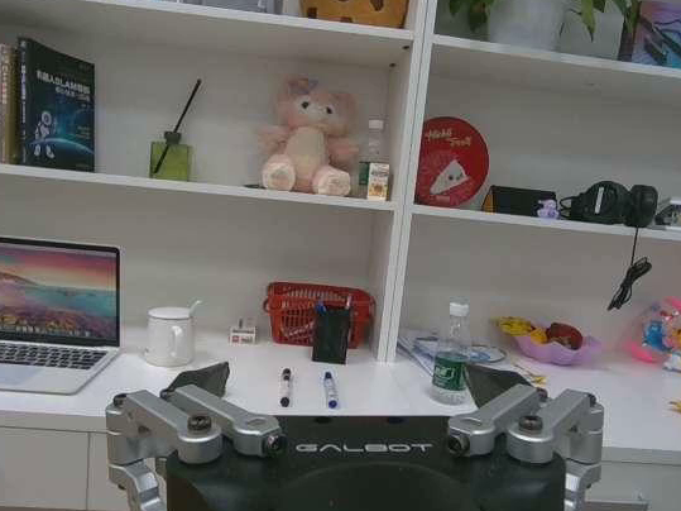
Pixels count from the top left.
I'd like to know which is nearer the camera: pixel column 132, row 130 or the silver laptop at column 24, row 310.
Looks like the silver laptop at column 24, row 310.
Camera distance of pixel column 614, row 510?
Around 799 mm.
In this picture, how far from the camera is pixel column 599, row 354?
It's about 1334 mm away.
